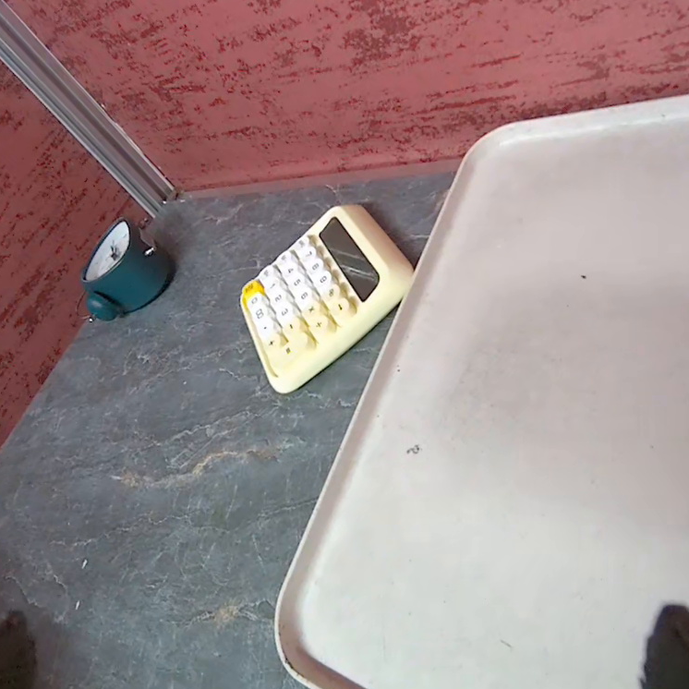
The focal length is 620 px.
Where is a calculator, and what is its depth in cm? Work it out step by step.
Position in the image: (332, 284)
Endpoints: (258, 351), (387, 235)
Size in the image = √((387 - 258)² + (351 - 235)²) = 173 px
Physical size ≈ 12.8 cm
Depth = focal length × physical size / size in the image = 620 × 12.8 / 173 = 45.9 cm
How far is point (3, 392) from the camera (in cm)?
71.0
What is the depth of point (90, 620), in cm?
43.7
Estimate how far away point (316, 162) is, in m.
0.65
